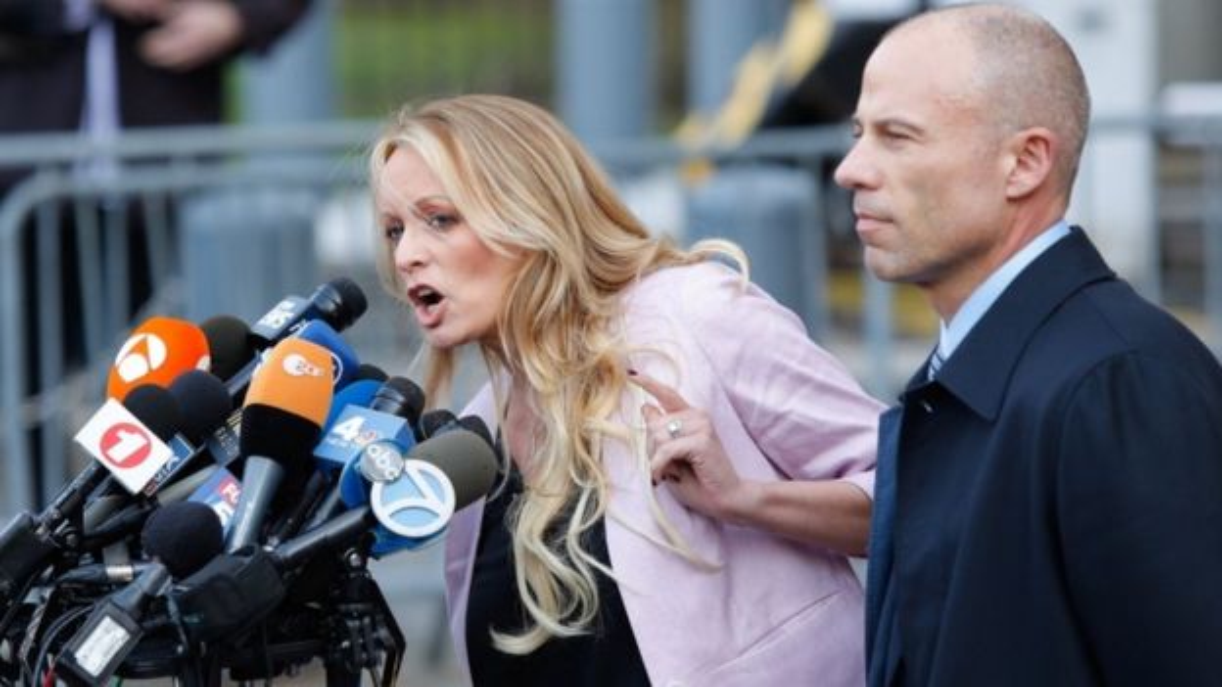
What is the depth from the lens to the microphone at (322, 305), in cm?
714.1
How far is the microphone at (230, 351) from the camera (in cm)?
705.1
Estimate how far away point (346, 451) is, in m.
6.32
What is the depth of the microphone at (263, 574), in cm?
589.1
